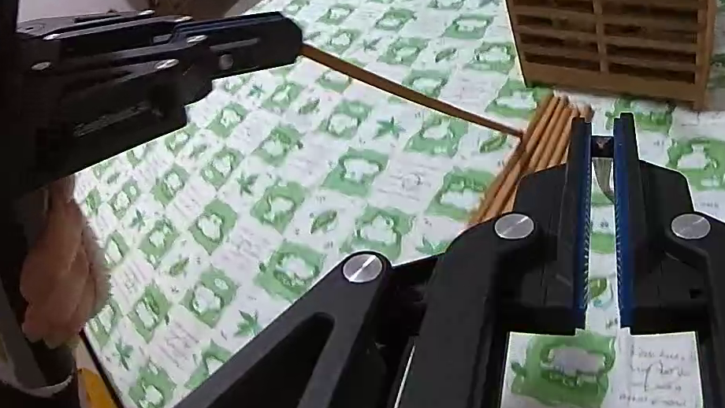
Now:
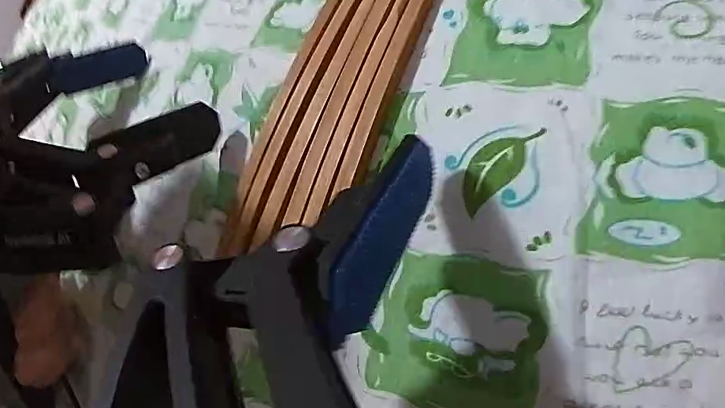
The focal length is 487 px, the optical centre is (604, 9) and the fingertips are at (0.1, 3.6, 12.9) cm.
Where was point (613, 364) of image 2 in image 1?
[645, 378]
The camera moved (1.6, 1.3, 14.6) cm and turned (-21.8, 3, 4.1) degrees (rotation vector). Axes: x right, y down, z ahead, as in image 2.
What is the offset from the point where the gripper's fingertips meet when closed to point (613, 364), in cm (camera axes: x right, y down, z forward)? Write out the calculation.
Match in image 1: (645, 378)
Lens distortion: too large to triangulate
Depth by eye ≈ 8.9 cm
Right of the camera ≈ 0.2 cm
Down from the camera ≈ 8.1 cm
Offset = (right, down, depth) - fingertips = (0.2, 8.1, 8.9) - (0.1, 3.6, 12.9) = (0.1, 4.5, -4.0) cm
Between the fingers? no
